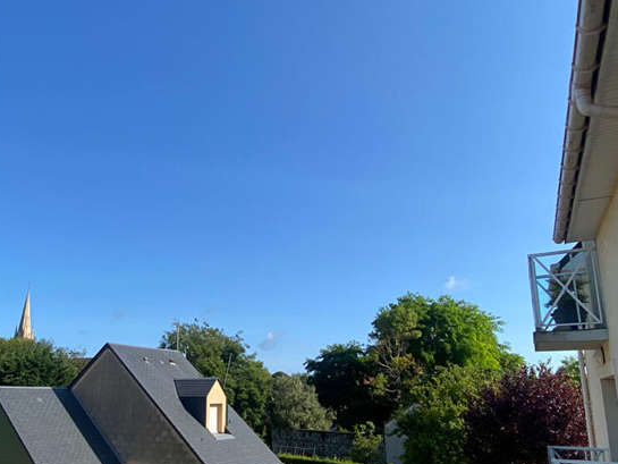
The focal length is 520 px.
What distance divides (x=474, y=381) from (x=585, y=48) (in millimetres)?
18989

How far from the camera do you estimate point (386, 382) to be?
124ft

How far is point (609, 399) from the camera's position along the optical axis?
887cm

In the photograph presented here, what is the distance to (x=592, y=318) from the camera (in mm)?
8116

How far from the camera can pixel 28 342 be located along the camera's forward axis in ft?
151

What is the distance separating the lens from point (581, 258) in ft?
27.9

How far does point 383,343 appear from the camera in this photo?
42.4m

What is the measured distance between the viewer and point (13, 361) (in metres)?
39.3

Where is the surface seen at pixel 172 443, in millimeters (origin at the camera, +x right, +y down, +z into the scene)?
(-4598, 7090, 16094)

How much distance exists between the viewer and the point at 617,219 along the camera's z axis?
690 centimetres

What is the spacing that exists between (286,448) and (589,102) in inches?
1520

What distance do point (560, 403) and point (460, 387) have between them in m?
4.72

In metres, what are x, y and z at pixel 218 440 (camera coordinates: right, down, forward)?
(-3.34, 7.59, 17.63)

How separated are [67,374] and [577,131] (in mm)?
43916

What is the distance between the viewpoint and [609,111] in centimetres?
460

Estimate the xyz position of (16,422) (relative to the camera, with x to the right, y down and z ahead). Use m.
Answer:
(-9.41, 6.12, 14.78)
